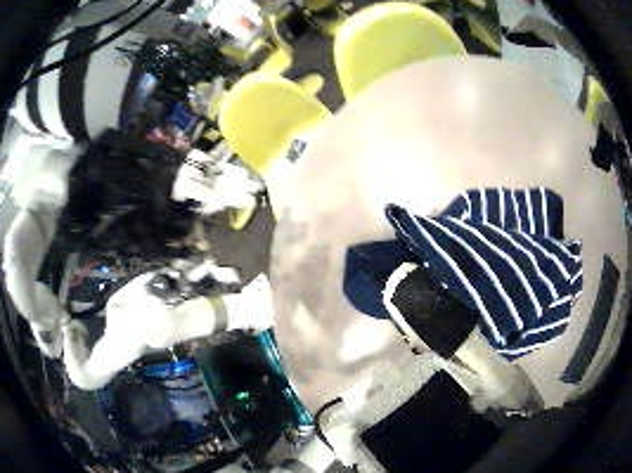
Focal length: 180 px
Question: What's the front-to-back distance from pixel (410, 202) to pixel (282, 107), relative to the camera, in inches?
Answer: Roughly 17.2 inches

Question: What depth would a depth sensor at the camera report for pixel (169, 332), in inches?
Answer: Roughly 10.1 inches

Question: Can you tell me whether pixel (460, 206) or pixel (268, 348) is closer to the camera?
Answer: Pixel (460, 206)

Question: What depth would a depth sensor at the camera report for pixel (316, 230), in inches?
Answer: Roughly 13.6 inches

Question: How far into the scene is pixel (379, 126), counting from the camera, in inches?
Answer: Roughly 11.5 inches

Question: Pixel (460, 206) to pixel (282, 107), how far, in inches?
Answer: Roughly 32.2 inches

